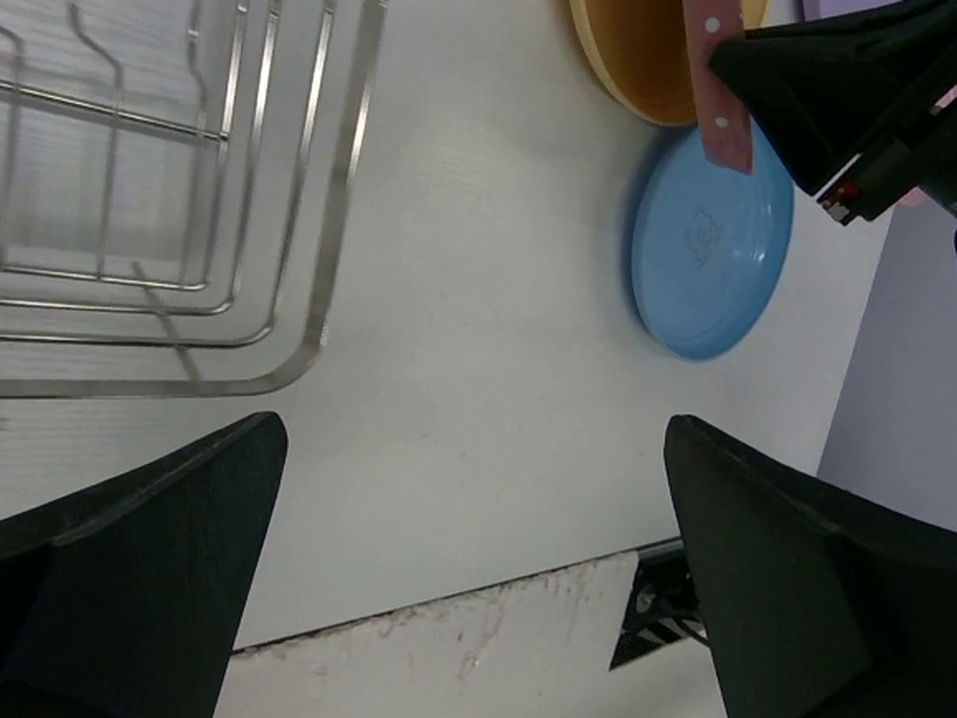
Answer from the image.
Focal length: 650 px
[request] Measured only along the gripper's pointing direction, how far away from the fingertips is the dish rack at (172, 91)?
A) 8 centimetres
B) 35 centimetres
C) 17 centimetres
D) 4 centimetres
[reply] C
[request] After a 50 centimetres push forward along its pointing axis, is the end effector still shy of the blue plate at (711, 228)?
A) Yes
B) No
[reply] B
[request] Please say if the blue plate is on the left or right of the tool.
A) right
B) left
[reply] A
